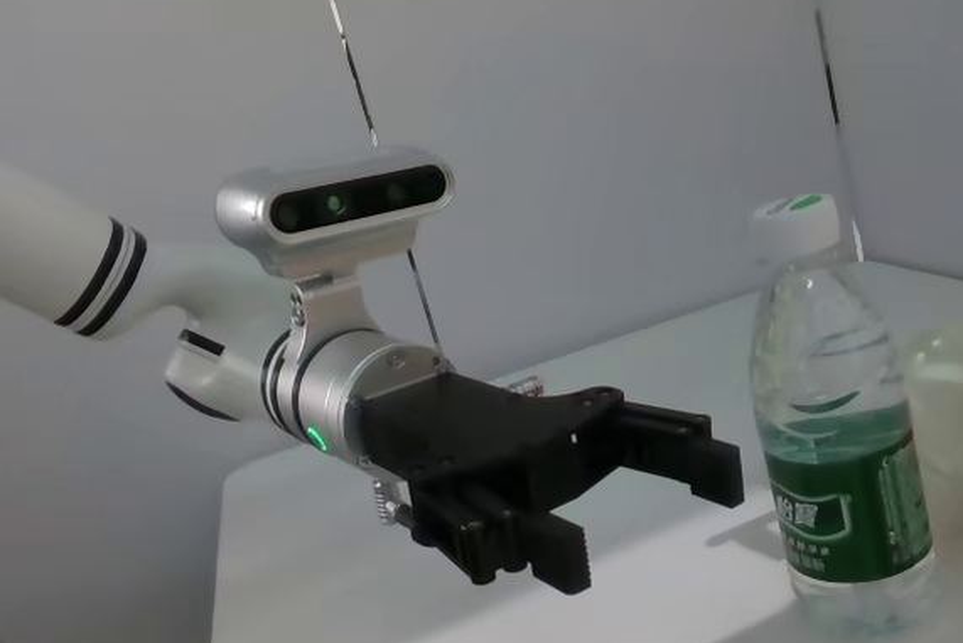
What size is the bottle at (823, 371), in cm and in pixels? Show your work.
True size: about 18.4 cm
Edges: (789, 199), (876, 636)
Apparent size = sqrt((876 - 789)^2 + (636 - 199)^2) = 446 px
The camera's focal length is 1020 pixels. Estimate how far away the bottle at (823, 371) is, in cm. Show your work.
Distance from the camera = focal length * true size / apparent size = 1020 * 18.4 / 446 = 42.1 cm
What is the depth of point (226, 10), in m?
0.795
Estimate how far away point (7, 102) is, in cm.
77.7
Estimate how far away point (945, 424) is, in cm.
53.9
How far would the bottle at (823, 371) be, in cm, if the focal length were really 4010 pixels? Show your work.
Distance from the camera = focal length * true size / apparent size = 4010 * 18.4 / 446 = 165.4 cm
